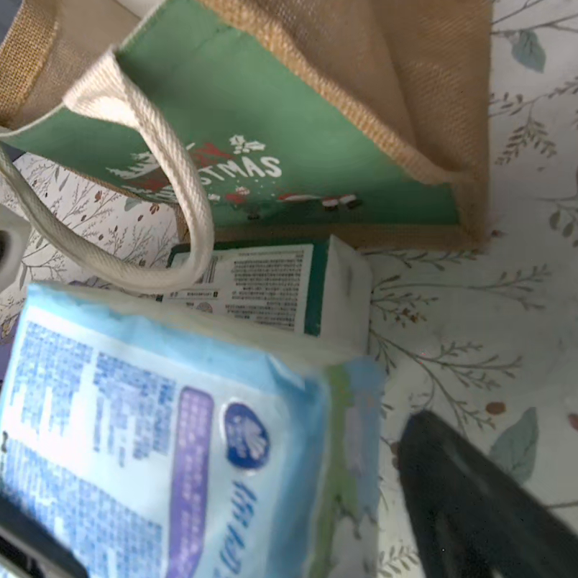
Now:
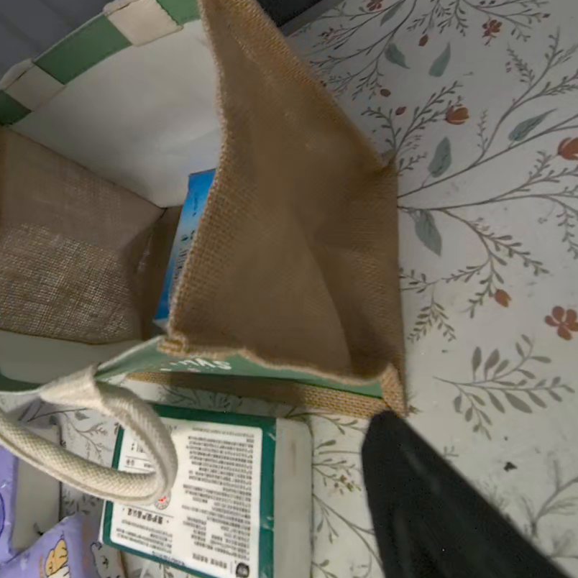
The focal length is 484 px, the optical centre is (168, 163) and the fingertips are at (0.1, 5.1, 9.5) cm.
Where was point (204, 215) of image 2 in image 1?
out of view
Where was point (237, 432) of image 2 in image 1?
[286, 250]
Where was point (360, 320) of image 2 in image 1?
[434, 133]
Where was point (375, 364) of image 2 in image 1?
[450, 166]
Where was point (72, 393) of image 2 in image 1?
[93, 80]
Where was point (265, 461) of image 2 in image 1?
[314, 272]
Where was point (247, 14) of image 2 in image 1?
out of view
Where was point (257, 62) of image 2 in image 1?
out of view
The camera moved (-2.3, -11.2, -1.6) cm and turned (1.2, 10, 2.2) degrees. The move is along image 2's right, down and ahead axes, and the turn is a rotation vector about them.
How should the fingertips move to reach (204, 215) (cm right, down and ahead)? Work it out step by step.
Match in image 1: out of view, so can't triangulate
Depth ~ 18.8 cm
Right of the camera = (x - centre x) * depth / focal length = (204 - 168) * 18.8 / 484 = 1.4 cm
Down from the camera = (y - centre y) * depth / focal length = (215 - 163) * 18.8 / 484 = 2.0 cm
Offset = (right, down, depth) - fingertips = (1.4, 2.0, 18.8) - (0.1, 5.1, 9.5) = (1.3, -3.1, 9.3) cm
Between the fingers? no
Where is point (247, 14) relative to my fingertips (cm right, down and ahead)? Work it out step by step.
Match in image 1: out of view, so can't triangulate
Depth ~ 25.7 cm
Right of the camera ~ 4.2 cm
Down from the camera ~ -7.4 cm
Offset = (right, down, depth) - fingertips = (4.2, -7.4, 25.7) - (0.1, 5.1, 9.5) = (4.1, -12.5, 16.2) cm
Between the fingers? no
